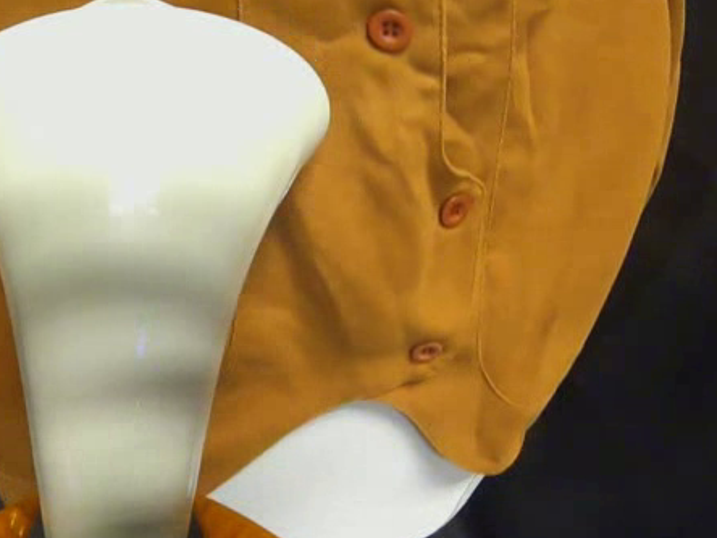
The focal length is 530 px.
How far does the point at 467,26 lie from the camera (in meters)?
0.16

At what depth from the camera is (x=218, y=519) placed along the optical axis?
11.8 cm

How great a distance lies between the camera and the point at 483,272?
0.735 ft

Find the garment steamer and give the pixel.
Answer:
[125,288]

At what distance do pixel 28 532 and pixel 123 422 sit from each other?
0.04 m

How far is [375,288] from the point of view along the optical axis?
192 mm

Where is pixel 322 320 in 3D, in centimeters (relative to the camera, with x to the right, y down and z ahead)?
(-1.3, 2.2, 19.6)

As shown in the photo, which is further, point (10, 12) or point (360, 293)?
point (360, 293)

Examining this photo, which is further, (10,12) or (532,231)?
(532,231)

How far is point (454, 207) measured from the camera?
0.647 feet

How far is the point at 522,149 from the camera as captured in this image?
202mm

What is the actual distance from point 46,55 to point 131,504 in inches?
4.78

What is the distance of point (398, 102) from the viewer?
0.537 ft

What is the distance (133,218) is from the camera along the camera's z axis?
0.10 metres

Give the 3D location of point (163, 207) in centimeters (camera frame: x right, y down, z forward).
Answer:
(-4.0, -1.5, 10.5)

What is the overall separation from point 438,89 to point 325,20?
0.05 meters

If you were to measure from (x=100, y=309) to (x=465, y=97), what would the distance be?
0.477 feet

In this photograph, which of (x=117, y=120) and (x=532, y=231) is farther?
(x=532, y=231)
